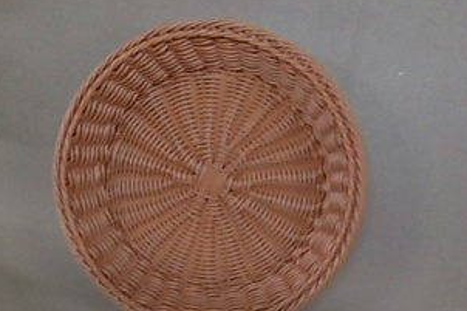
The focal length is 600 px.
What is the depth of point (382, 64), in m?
0.586
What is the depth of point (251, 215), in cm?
60.2
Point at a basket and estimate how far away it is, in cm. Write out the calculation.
Pixel: (209, 164)
Edges: (54, 178), (364, 178)
Span in the image = 364 - 54 = 310 px
True span ≈ 28.9 cm
Depth = focal length · true span / span in the image = 600 · 28.9 / 310 = 55.9 cm
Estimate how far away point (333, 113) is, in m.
0.552
